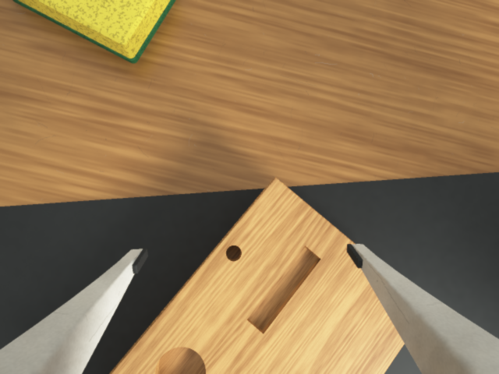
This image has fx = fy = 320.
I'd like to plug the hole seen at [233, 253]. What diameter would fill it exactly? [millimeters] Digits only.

9

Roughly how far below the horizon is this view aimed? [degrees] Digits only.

81

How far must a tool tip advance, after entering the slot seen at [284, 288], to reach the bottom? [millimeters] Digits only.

6

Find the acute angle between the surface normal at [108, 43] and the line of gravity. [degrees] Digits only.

90

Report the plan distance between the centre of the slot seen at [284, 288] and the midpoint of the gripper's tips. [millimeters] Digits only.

32

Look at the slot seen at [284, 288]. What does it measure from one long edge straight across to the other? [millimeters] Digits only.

12

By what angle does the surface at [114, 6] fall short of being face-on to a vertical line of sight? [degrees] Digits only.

0

